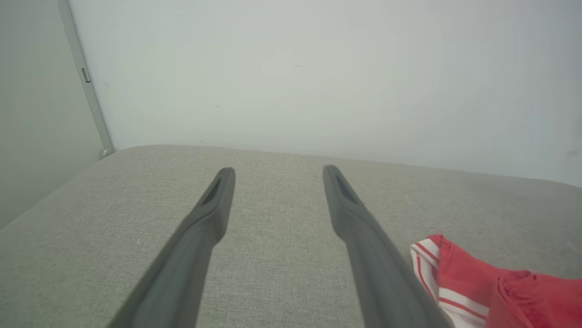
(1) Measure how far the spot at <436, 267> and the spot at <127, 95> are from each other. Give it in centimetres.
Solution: 76.9 centimetres
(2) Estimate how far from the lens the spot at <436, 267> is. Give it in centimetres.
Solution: 22.2 centimetres
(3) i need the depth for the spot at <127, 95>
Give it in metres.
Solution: 0.610 metres
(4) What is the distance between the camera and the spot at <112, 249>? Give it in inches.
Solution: 9.3 inches
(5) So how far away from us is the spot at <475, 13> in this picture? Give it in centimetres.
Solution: 48.0 centimetres
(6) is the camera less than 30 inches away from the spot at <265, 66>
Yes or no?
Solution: yes
